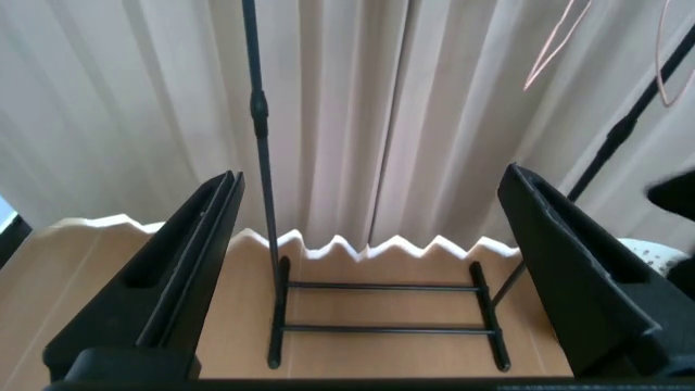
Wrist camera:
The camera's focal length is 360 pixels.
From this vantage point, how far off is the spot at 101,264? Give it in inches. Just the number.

53

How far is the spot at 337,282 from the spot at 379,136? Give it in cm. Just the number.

62

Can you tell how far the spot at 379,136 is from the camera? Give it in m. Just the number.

1.01

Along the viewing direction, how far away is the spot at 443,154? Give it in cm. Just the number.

109

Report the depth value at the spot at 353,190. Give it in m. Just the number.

1.23

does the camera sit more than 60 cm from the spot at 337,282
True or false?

true

